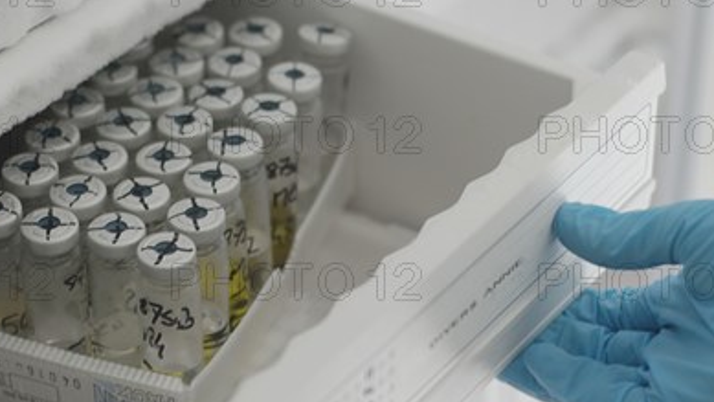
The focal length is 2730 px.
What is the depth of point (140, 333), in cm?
108.8
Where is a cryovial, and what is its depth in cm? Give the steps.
Position in the image: (278, 166)
Endpoints: (270, 94), (285, 263)
Apparent size = √((285 - 270)² + (263 - 94)²) = 170 px
Physical size ≈ 7.2 cm
Depth = focal length · physical size / apparent size = 2730 · 7.2 / 170 = 115.6 cm
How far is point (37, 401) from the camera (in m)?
1.071
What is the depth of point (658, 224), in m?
1.070
